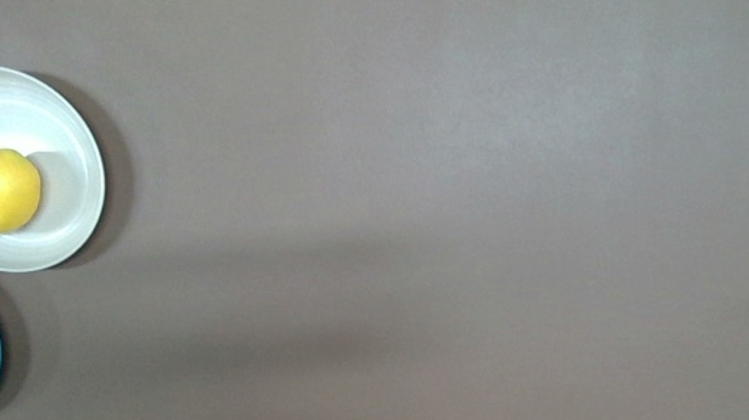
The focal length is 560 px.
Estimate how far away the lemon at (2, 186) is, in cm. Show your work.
True size ≈ 7.8 cm
Edges: (2, 149), (2, 232)
Size in pixels = 232 - 149 = 83 px
Distance = focal length * true size / size in pixels = 560 * 7.8 / 83 = 52.6 cm
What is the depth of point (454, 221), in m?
0.573
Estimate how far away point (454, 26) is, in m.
0.534
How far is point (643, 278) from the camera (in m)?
0.584
